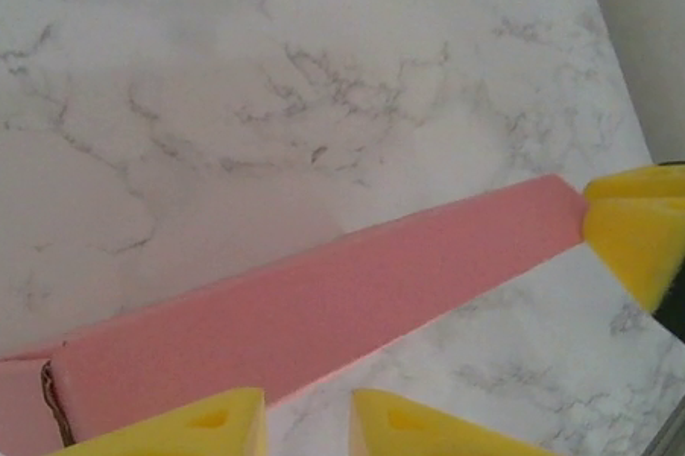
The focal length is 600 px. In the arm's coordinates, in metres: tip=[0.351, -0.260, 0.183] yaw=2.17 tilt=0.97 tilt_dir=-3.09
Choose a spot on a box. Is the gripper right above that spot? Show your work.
Box: at (275, 321)
Spot straight below the gripper: (43, 400)
Gap right in the image: about 0.025 m
Gap up in the image: about 0.023 m
Image right, in the arm's axes = (cos(yaw), sin(yaw)) = (cos(2.17), sin(2.17)) = (-0.564, 0.826)
Image up, in the arm's axes = (-sin(yaw), cos(yaw)) = (-0.826, -0.564)
Move = gap right * image right + gap up * image up = 0.025 * (-0.564, 0.826) + 0.023 * (-0.826, -0.564) = (-0.033, 0.008) m
New position = tip + move = (0.351, -0.260) + (-0.033, 0.008) = (0.318, -0.252) m
Distance to move = sqrt((-0.033)^2 + 0.008^2) = 0.034 m
Lined up (within 0.02 m)? 0.034 >= 0.02, so no
